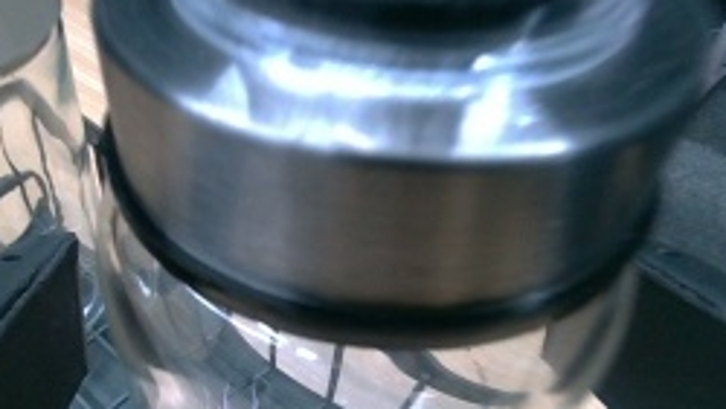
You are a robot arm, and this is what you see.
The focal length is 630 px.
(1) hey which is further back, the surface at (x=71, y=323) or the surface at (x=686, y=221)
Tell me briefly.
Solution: It would be the surface at (x=686, y=221).
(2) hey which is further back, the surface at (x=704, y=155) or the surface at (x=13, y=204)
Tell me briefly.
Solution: It would be the surface at (x=704, y=155).
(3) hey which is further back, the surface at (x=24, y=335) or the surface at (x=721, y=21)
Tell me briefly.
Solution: It would be the surface at (x=721, y=21).
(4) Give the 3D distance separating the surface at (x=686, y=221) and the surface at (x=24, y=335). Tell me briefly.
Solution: I get 147.8 centimeters.
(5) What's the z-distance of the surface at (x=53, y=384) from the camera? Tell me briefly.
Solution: Depth: 7.9 centimeters.
